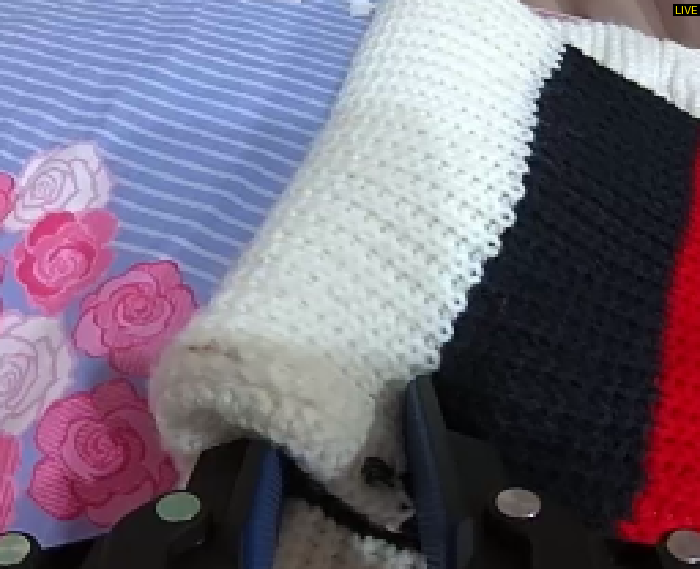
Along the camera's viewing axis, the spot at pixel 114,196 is 160 mm out.
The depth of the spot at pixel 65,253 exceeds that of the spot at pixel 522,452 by 47 mm.
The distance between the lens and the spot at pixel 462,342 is 113 mm.
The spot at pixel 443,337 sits 113 mm from the camera.
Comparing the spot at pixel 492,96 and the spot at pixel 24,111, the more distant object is the spot at pixel 24,111.
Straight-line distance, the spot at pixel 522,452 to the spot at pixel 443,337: 28 mm.
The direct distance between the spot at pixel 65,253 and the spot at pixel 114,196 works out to 23 mm.
